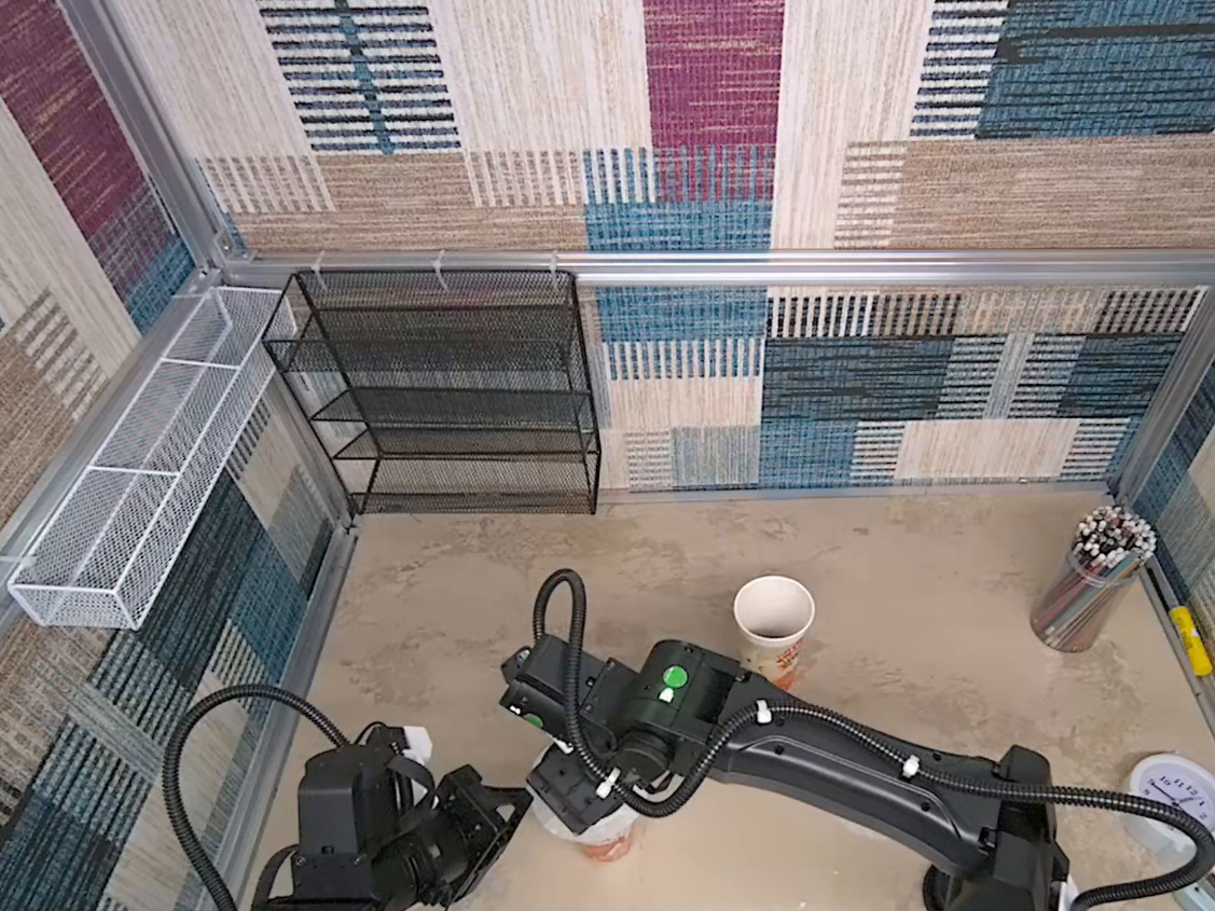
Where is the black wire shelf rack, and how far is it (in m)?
(429, 390), 1.125 m
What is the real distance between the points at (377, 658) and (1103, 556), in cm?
89.3
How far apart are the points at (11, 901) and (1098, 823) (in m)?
1.042
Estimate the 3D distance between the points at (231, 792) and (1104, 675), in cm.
107.7
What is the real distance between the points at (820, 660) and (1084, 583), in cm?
32.5
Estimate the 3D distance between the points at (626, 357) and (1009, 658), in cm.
64.1
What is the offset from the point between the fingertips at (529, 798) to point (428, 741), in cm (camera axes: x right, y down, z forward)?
-8.0, -5.8, -3.2
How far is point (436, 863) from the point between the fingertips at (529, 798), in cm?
13.7
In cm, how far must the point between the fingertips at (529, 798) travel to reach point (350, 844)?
21.9
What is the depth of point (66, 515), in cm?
69.1
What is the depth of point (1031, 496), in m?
1.249
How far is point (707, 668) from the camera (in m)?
0.538
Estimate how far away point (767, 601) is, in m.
0.909
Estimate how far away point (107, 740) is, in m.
0.779
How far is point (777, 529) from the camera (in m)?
1.193
